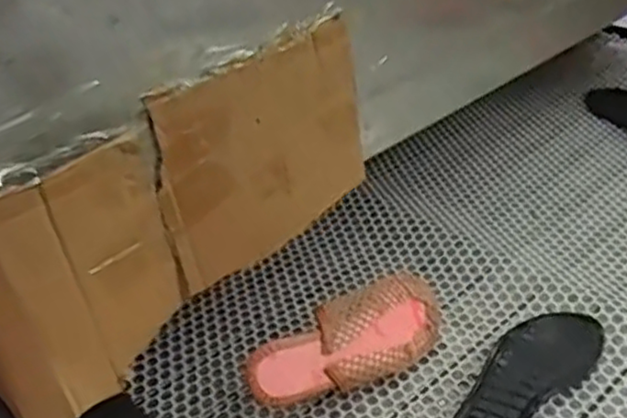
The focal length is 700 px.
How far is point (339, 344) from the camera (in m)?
0.663
